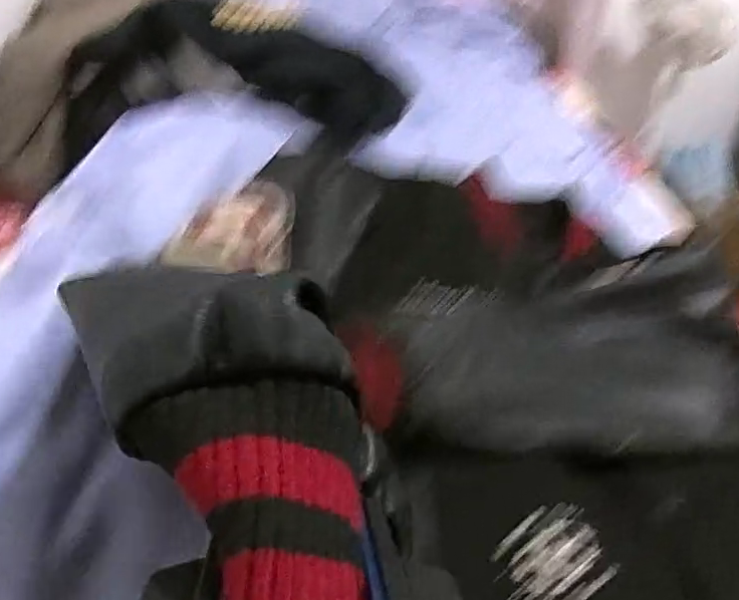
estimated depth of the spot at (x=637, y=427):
18in
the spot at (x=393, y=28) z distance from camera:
55in
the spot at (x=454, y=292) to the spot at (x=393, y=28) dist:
42in
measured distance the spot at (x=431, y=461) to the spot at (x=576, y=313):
12in
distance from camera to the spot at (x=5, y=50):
24in
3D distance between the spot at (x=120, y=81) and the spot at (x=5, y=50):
6in
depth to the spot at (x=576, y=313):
24in
